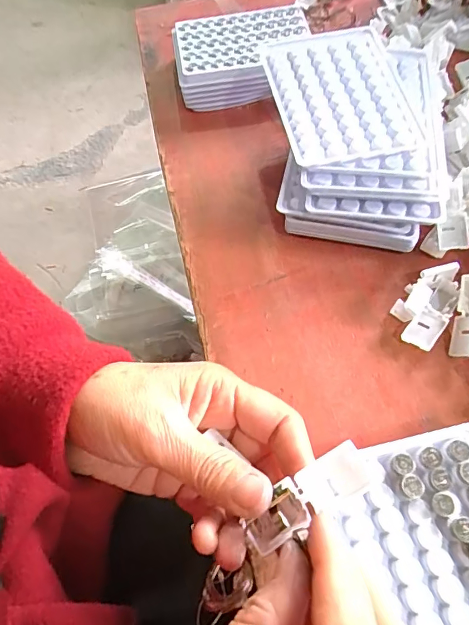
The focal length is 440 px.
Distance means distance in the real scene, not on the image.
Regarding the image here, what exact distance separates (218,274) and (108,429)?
16.1 centimetres

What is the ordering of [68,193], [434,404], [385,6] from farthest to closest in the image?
[68,193], [385,6], [434,404]

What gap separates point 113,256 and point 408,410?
0.621 m

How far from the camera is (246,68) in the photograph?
378mm

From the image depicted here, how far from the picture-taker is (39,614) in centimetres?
28.2

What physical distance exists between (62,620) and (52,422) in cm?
18.0

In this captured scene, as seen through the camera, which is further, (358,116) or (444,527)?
(358,116)

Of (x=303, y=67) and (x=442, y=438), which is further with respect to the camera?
(x=303, y=67)

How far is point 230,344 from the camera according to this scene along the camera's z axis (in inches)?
11.51

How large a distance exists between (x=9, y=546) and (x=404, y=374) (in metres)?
0.287

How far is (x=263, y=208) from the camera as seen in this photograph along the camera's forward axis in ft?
1.122

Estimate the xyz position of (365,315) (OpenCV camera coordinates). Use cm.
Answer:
(8.9, 0.2, 29.8)

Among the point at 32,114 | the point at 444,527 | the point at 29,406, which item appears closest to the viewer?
the point at 29,406

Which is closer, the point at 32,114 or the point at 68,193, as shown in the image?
the point at 68,193

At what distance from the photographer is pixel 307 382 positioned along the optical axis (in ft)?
0.908

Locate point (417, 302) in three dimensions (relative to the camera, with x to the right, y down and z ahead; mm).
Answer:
(119, -7, 285)

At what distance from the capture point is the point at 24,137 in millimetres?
1151

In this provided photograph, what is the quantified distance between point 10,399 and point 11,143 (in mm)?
1166

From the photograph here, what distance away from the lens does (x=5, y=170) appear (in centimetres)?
110.3

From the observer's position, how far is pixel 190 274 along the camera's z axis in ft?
1.048

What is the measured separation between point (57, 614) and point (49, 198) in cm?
95.4

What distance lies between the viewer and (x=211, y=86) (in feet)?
1.267

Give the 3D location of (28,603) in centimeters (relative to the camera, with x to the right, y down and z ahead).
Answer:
(-13.6, 19.1, 28.7)
